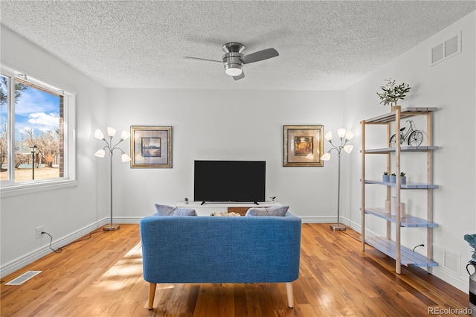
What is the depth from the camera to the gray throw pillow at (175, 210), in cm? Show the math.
Opposite edges: (155, 209), (197, 215)
Actual size parallel to the image plane: about 36.7 cm
Size in the image = sqrt((197 - 155)^2 + (215 - 209)^2) = 42 px
Focal length: about 280 px
Distance from the camera = focal length * actual size / size in the image = 280 * 36.7 / 42 = 244.7 cm
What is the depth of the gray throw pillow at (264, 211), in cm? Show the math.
Opposite edges: (246, 211), (287, 211)
Actual size parallel to the image plane: about 36.1 cm
Size in the image = 287 - 246 = 41 px
Distance from the camera = focal length * actual size / size in the image = 280 * 36.1 / 41 = 246.5 cm
